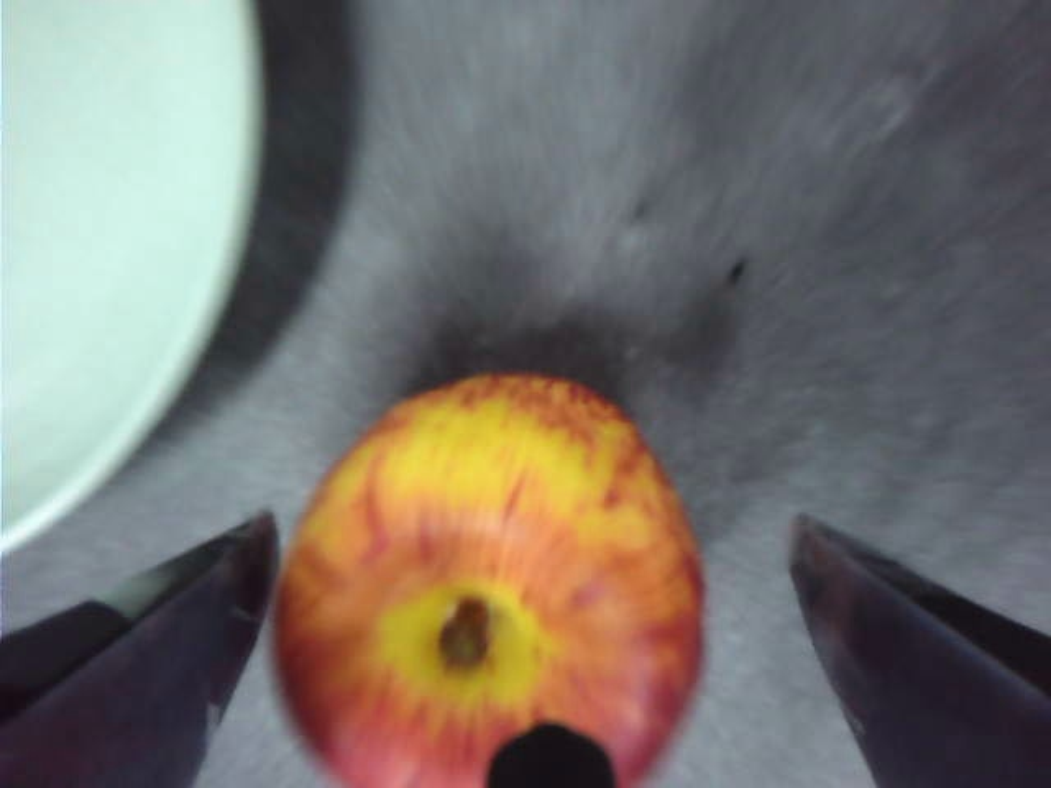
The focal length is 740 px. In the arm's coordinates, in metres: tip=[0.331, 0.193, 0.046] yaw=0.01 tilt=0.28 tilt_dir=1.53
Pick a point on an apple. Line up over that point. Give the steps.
Apple: at (488, 575)
Spot straight below the gripper: (537, 534)
Gap right in the picture ≈ -0.007 m
Gap up in the picture ≈ 0.003 m
Picture right, in the arm's axes = (cos(yaw), sin(yaw)) = (cos(0.01), sin(0.01)) = (1.000, 0.010)
Picture up, in the arm's axes = (-sin(yaw), cos(yaw)) = (-0.010, 1.000)
Move = gap right * picture right + gap up * picture up = -0.007 * (1.000, 0.010) + 0.003 * (-0.010, 1.000) = (-0.007, 0.003) m
Goal = tip + move = (0.331, 0.193) + (-0.007, 0.003) = (0.324, 0.196) m
Distance to move = sqrt((-0.007)^2 + 0.003^2) = 0.008 m
Lined up already (within 0.02 m)? 0.008 < 0.02, so yes
